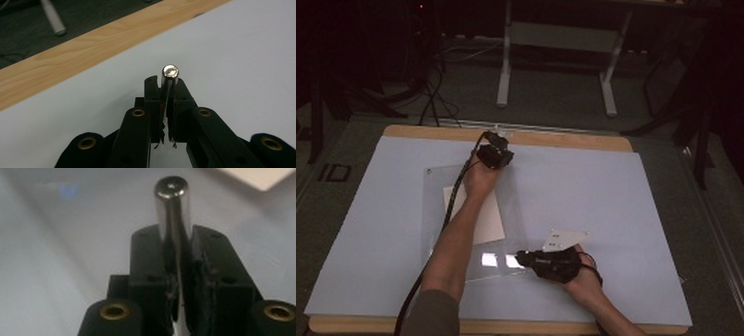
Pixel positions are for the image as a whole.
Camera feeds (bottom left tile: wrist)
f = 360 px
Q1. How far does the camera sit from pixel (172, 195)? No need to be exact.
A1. Approx. 8 cm.

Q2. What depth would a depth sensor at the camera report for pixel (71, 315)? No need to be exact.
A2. Approx. 16 cm.

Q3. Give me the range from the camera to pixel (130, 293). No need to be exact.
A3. Approx. 8 cm.

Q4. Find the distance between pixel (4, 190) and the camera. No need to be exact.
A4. Approx. 22 cm.

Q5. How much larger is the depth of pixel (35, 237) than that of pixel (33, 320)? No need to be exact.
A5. Approx. 3 cm.

